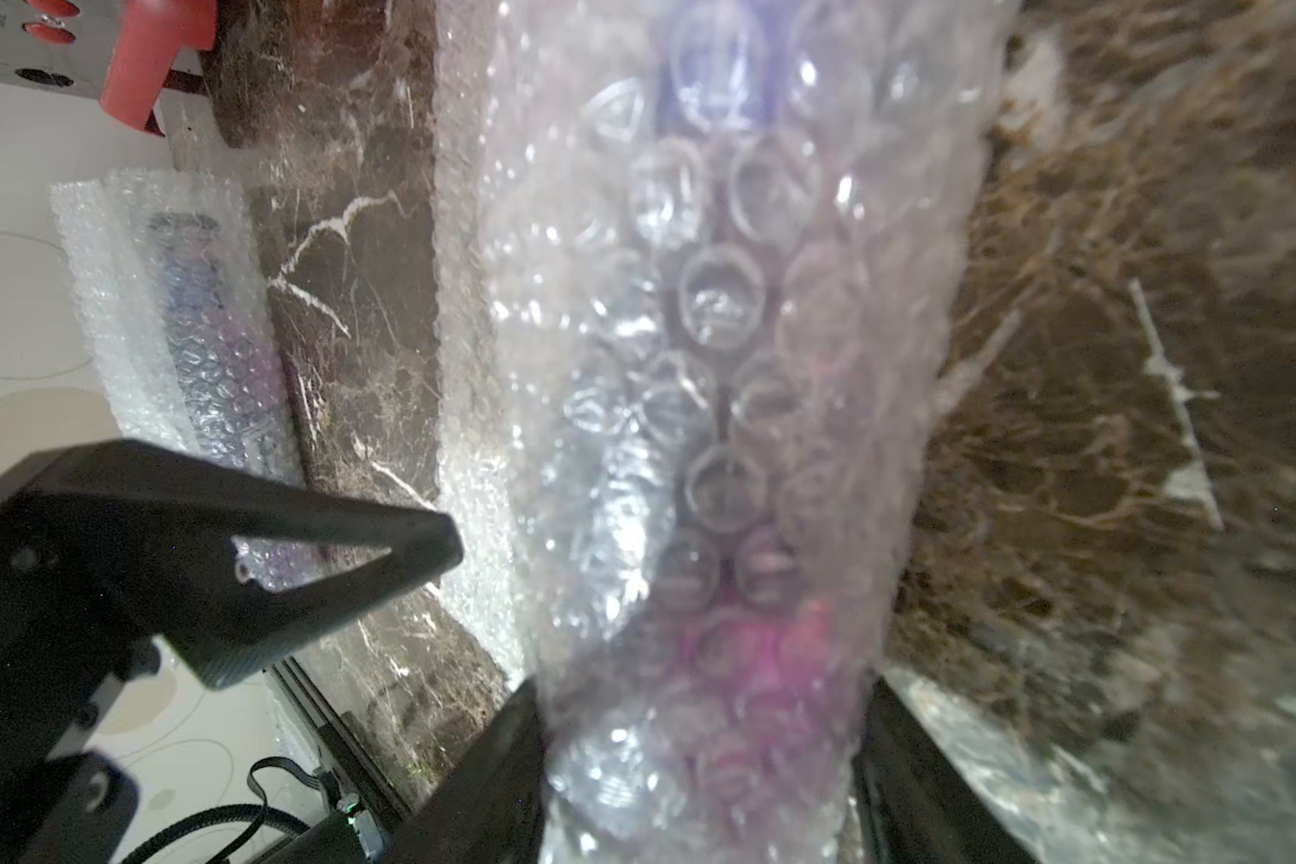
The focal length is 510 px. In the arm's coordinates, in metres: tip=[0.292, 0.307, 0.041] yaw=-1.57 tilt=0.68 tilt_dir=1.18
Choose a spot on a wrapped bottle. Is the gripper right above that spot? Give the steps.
Wrapped bottle: at (210, 354)
Spot straight below the gripper: (705, 698)
Offset right in the picture ≈ -0.322 m
Offset up in the picture ≈ 0.037 m
Picture right, in the arm's axes = (cos(yaw), sin(yaw)) = (cos(-1.57), sin(-1.57)) = (0.001, -1.000)
Picture up, in the arm's axes = (-sin(yaw), cos(yaw)) = (1.000, 0.001)
Move = offset right × picture right + offset up × picture up = -0.322 × (0.001, -1.000) + 0.037 × (1.000, 0.001) = (0.037, 0.322) m
Target = tip + move = (0.292, 0.307) + (0.037, 0.322) = (0.329, 0.629) m
Length of the move = √(0.037² + 0.322²) = 0.324 m
Lined up (within 0.02 m)? 0.324 ≥ 0.02, so no
